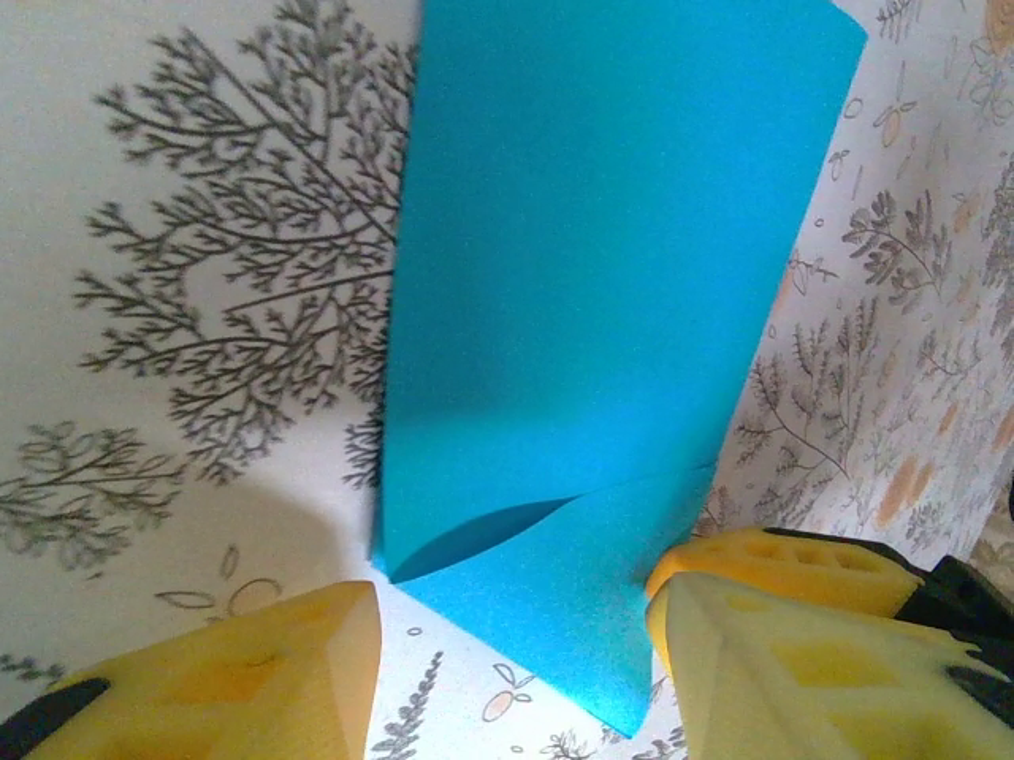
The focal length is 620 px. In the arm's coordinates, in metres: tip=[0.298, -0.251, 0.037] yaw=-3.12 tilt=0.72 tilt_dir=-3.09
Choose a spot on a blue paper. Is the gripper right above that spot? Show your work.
Blue paper: pixel (618, 157)
Spot straight below the gripper: (445, 542)
Gap right in the picture ≈ 0.038 m
Gap up in the picture ≈ 0.060 m
Picture right, in the arm's axes = (cos(yaw), sin(yaw)) = (cos(-3.12), sin(-3.12)) = (-1.000, -0.022)
Picture up, in the arm's axes = (-sin(yaw), cos(yaw)) = (0.022, -1.000)
Move = gap right × picture right + gap up × picture up = 0.038 × (-1.000, -0.022) + 0.060 × (0.022, -1.000) = (-0.037, -0.061) m
New position = tip + move = (0.298, -0.251) + (-0.037, -0.061) = (0.261, -0.312) m
Length of the move = √((-0.037)² + (-0.061)²) = 0.071 m
Lined up (within 0.02 m)? 0.071 ≥ 0.02, so no
